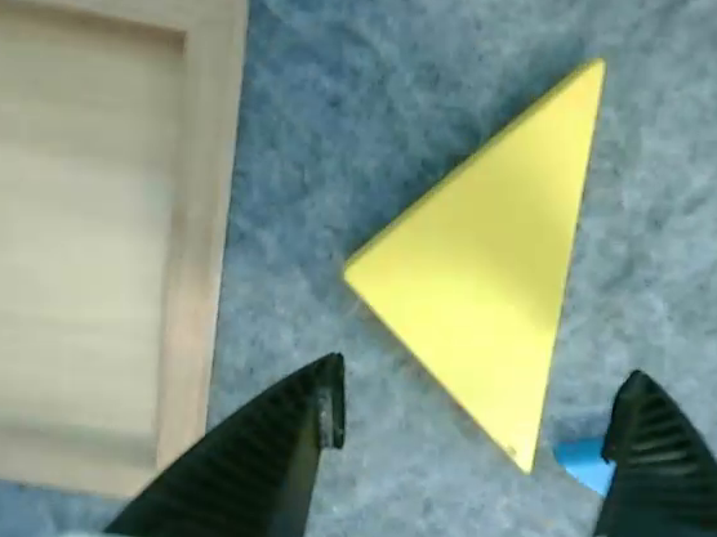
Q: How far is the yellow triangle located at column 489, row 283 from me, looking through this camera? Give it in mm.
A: 126 mm
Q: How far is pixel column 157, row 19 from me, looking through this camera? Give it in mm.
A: 114 mm
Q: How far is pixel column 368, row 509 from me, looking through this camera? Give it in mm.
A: 158 mm
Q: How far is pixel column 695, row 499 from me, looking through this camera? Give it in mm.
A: 82 mm
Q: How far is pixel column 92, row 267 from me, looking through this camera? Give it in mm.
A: 137 mm
